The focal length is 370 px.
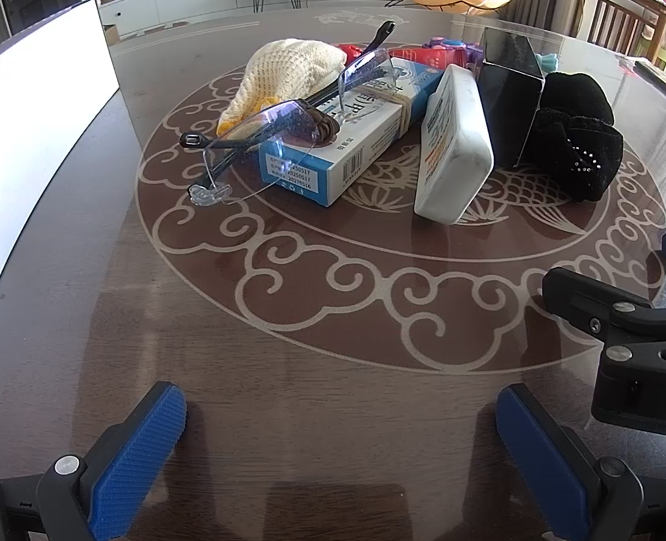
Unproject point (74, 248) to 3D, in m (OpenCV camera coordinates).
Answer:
(-0.129, -0.012, 0.151)

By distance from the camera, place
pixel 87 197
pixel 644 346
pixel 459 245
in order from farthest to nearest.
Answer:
pixel 87 197
pixel 459 245
pixel 644 346

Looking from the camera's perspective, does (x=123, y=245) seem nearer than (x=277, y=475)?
No

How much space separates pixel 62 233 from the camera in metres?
0.159

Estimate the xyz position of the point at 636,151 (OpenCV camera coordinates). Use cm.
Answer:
(24.6, -10.0, 21.3)

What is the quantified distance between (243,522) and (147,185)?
167mm

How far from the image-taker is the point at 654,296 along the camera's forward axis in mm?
129

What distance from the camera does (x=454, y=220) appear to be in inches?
5.72

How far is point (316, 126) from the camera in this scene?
5.77 inches

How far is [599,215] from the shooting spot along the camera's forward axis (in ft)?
0.531

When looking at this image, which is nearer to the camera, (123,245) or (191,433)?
(191,433)

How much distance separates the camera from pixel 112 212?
6.53 inches

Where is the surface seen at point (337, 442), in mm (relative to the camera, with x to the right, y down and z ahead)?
(1, 51, 101)

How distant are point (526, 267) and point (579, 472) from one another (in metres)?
0.098

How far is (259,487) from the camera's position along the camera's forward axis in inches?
3.66

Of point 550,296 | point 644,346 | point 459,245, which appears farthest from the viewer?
point 459,245

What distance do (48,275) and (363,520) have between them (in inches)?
6.77

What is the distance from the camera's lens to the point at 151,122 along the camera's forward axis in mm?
222

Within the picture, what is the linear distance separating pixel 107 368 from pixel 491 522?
0.139 metres

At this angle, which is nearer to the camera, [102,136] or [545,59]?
[102,136]

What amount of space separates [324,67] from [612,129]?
167 millimetres

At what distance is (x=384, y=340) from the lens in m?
0.122

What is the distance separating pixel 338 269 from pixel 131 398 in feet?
0.296
